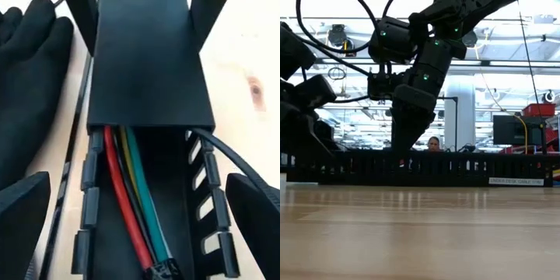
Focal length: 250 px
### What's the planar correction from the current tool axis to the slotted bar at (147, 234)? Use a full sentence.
The planar move that aligns the end effector with the slotted bar at (147, 234) is 0.1 inches right and 0.7 inches down.

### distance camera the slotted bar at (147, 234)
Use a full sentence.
The z-distance from the camera to the slotted bar at (147, 234) is 4.3 inches.

